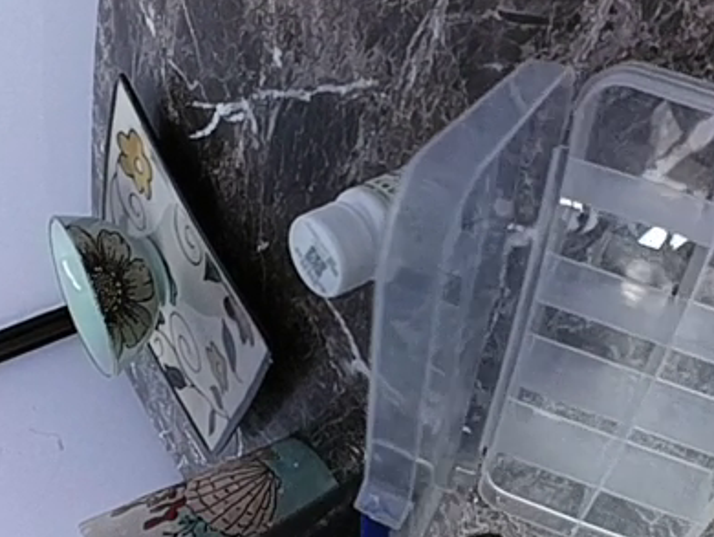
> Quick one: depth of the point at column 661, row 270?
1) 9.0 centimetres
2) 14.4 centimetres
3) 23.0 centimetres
2
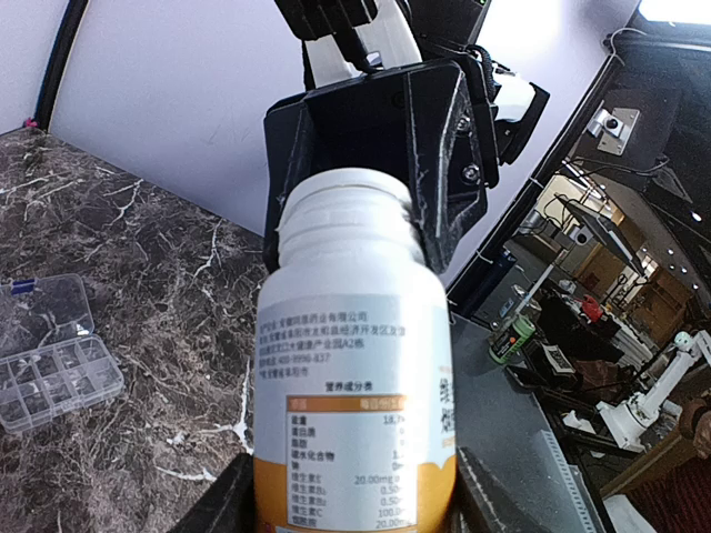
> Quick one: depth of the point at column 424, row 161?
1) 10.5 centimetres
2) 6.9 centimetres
1
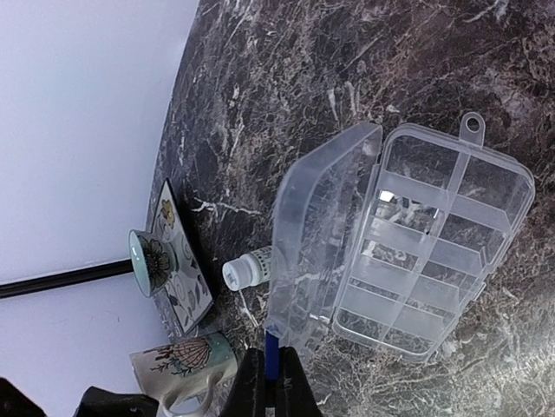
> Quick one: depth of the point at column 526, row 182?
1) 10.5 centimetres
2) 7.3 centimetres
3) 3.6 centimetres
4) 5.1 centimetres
1
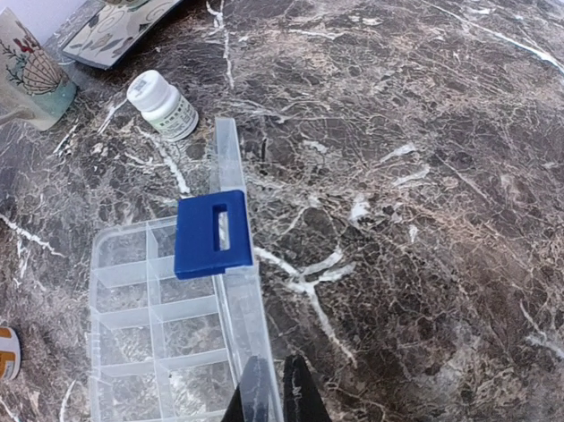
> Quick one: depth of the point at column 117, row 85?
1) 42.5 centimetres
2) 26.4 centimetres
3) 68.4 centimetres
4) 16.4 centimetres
2
